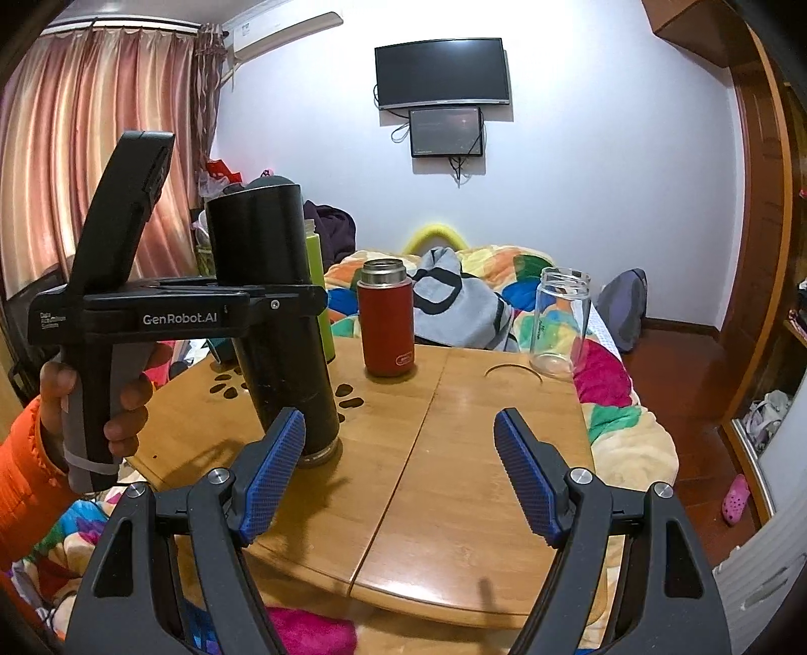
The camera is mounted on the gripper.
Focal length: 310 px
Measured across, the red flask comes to 2.4 in.
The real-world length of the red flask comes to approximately 5.3 in.
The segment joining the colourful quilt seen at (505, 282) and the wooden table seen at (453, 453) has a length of 29.5 in.
